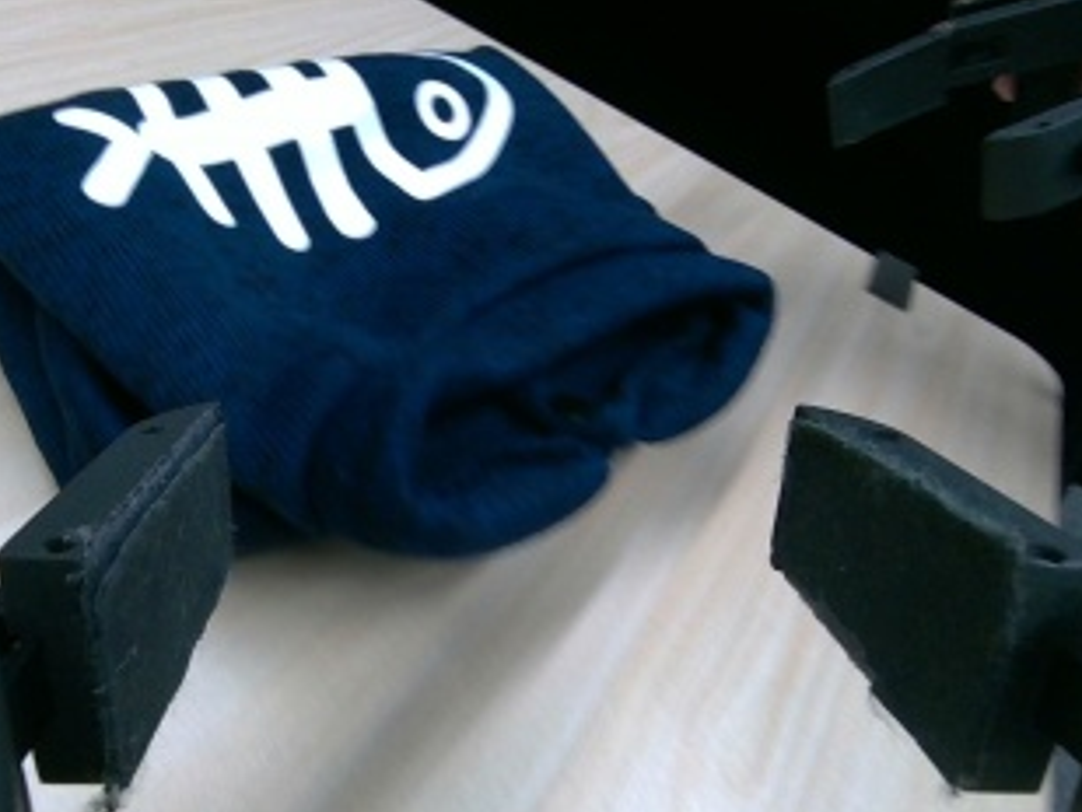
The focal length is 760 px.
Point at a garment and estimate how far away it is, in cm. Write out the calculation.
Pixel: (341, 246)
Opposite edges: (1, 362), (722, 259)
Size in the image = √((722 - 1)² + (362 - 259)²) = 728 px
Actual size ≈ 19.1 cm
Depth = focal length · actual size / size in the image = 760 · 19.1 / 728 = 19.9 cm
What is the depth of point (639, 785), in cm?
16.4
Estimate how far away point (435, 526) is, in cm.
13.6
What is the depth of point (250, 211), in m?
0.204
